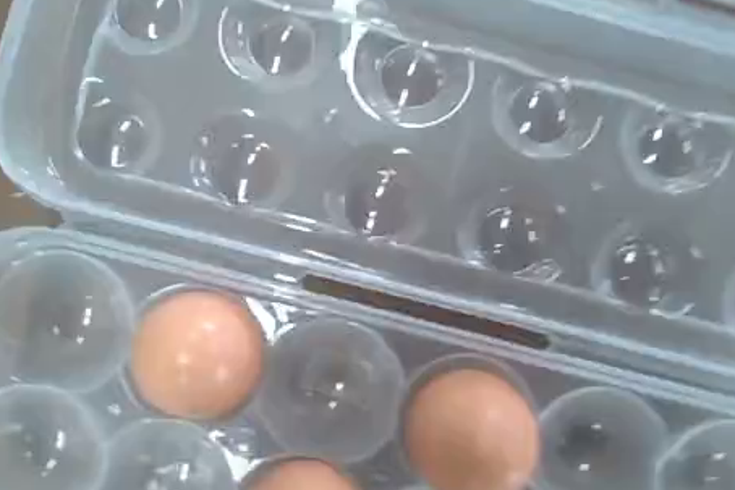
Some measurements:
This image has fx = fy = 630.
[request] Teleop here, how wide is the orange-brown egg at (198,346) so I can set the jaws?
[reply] Around 0.040 m across.
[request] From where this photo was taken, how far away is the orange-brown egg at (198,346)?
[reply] It's roughly 0.190 m from the lens.
